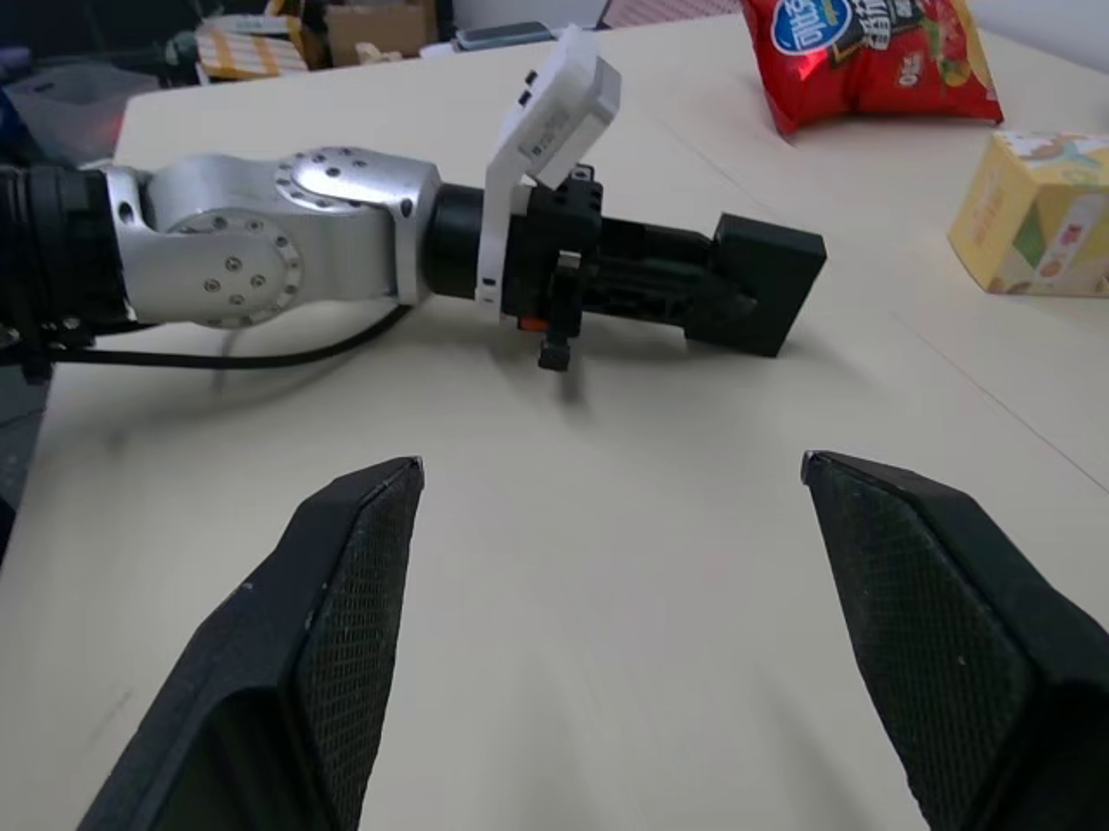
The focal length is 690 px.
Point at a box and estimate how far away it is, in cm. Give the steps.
Pixel: (1030, 232)
Endpoints: (1029, 134), (1029, 293)
Span in pixels = 293 - 134 = 159 px
True span ≈ 8.1 cm
Depth = focal length · true span / span in pixels = 690 · 8.1 / 159 = 35.2 cm
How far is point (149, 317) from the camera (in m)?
0.263
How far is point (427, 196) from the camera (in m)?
0.277
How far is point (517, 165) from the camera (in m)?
0.244
